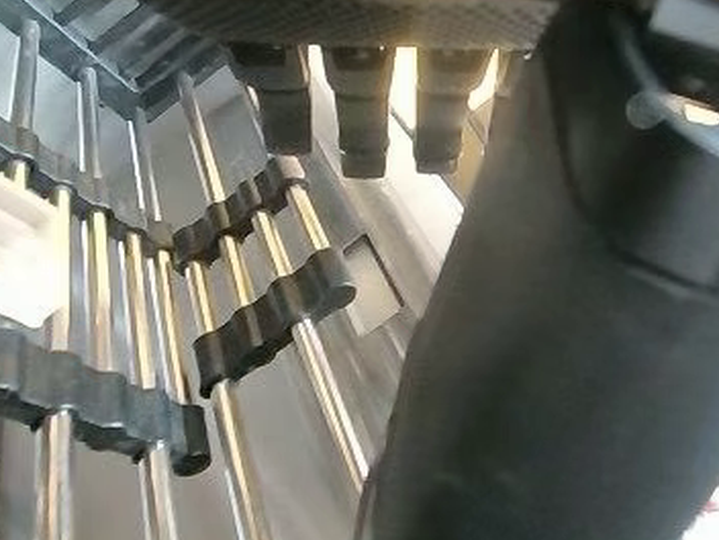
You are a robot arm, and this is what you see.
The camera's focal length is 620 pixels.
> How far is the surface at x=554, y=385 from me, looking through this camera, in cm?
The surface at x=554, y=385 sits about 6.1 cm away.
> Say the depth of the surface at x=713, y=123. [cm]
That's 4.6 cm.
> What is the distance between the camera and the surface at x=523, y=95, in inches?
It's 2.1 in away.
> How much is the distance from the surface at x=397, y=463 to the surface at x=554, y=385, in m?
Best guess: 0.030 m.
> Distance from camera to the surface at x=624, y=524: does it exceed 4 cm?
yes
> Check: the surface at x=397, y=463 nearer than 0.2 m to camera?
yes
